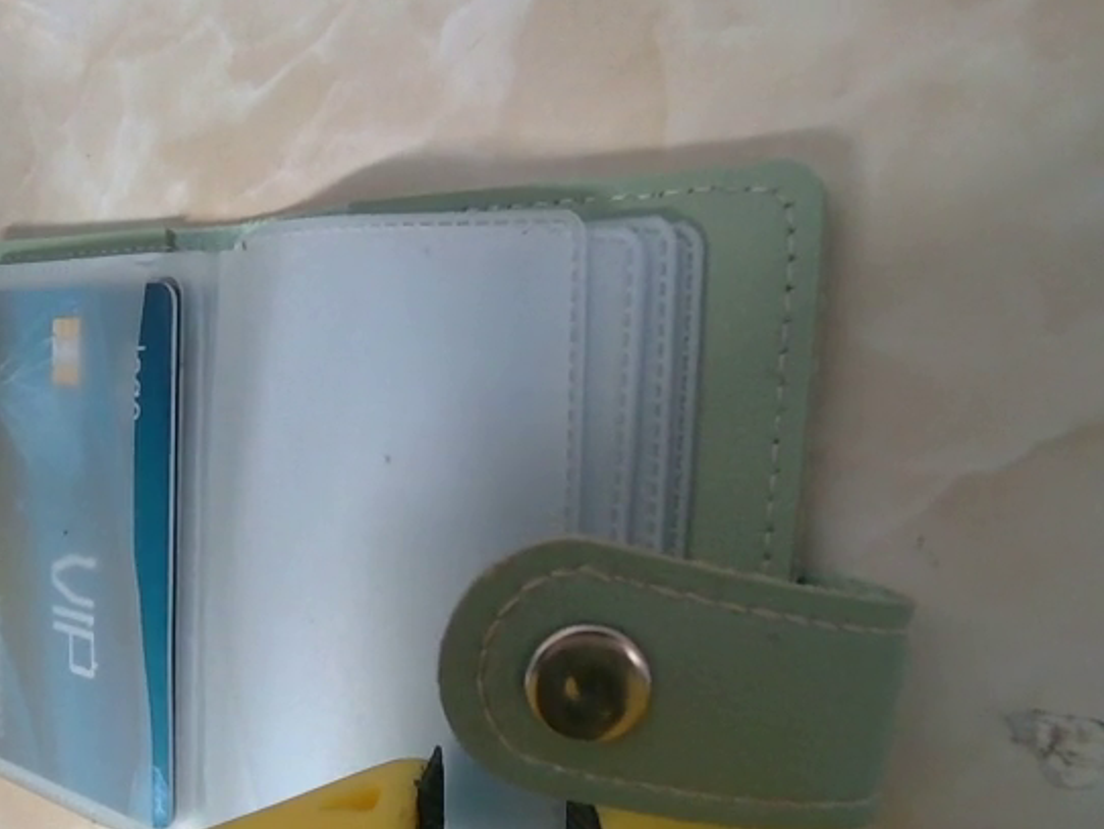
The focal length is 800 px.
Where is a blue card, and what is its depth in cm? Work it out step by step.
Pixel: (74, 410)
Opposite edges: (76, 288), (76, 793)
Span in the image = 793 - 288 = 505 px
True span ≈ 8.7 cm
Distance from the camera = focal length × true span / span in the image = 800 × 8.7 / 505 = 13.8 cm
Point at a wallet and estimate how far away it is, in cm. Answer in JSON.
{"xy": [493, 424], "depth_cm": 9.0}
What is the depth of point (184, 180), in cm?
13.2
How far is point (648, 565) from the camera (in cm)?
6.8
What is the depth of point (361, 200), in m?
0.113
